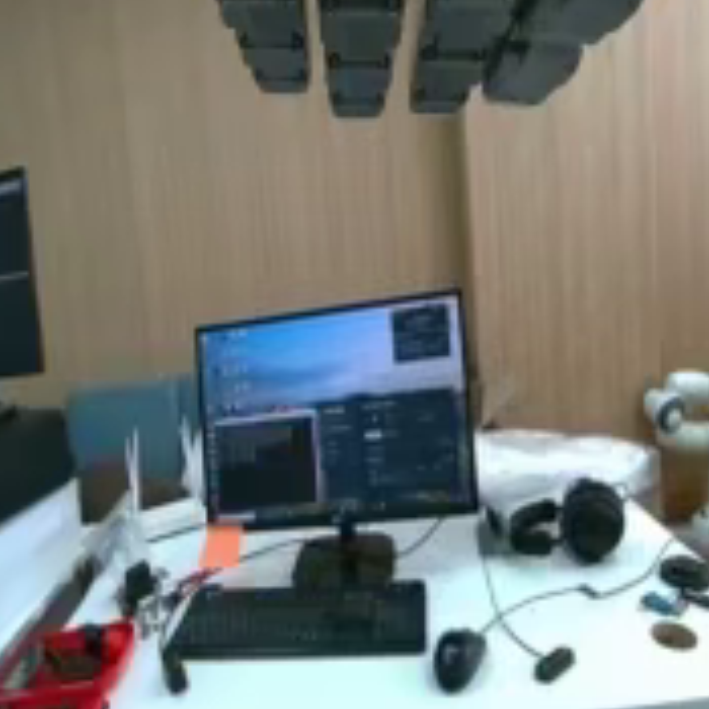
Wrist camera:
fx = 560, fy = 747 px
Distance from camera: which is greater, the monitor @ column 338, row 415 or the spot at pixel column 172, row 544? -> The spot at pixel column 172, row 544 is farther.
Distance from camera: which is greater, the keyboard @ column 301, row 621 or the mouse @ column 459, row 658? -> The keyboard is farther.
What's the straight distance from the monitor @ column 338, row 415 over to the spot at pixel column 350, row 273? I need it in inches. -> Roughly 71 inches.
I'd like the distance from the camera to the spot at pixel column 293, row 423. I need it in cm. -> Somewhere near 112 centimetres.
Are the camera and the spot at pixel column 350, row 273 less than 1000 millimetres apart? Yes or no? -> no
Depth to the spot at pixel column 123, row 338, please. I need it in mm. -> Around 2851 millimetres.
